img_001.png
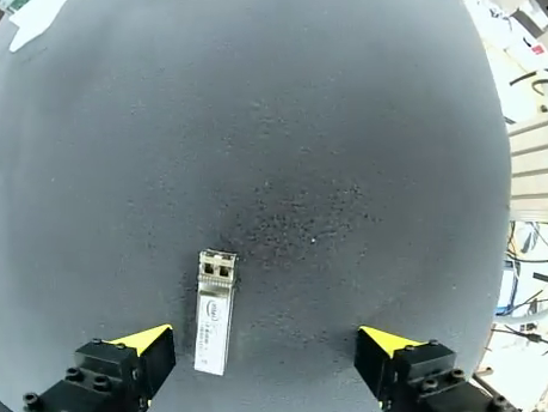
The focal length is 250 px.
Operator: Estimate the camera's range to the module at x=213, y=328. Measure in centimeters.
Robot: 8.9
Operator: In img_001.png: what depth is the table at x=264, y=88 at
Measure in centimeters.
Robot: 10.1
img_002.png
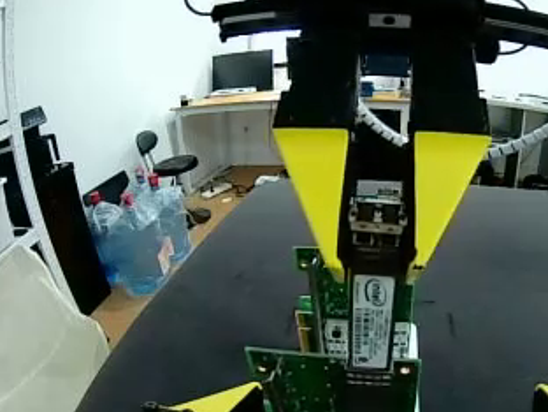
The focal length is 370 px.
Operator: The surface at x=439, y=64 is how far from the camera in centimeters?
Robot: 12.5
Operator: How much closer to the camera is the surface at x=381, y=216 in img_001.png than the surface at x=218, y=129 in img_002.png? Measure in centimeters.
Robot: 336.4
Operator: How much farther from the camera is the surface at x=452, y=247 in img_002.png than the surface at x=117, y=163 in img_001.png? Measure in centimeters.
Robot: 34.8
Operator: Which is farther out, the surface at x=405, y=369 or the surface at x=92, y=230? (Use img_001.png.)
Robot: surface at x=92, y=230
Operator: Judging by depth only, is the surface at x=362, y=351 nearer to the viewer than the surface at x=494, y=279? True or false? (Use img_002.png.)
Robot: true
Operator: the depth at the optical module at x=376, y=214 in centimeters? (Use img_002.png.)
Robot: 11.5
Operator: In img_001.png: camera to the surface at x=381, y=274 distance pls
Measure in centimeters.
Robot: 9.4
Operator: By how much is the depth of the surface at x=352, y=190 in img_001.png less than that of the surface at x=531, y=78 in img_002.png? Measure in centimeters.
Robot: 217.5
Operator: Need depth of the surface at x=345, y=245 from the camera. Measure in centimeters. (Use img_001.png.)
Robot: 9.5
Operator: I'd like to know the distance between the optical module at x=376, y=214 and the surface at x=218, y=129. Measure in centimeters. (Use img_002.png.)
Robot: 347.1
